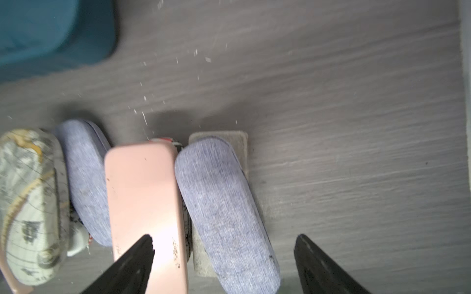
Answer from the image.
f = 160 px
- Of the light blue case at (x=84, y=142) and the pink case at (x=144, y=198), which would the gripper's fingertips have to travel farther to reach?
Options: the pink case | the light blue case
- the light blue case
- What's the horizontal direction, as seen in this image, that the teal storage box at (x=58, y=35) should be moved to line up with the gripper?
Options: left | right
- right
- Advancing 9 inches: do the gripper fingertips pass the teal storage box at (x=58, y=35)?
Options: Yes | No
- Yes
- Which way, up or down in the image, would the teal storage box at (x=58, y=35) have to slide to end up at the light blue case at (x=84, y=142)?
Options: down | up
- down
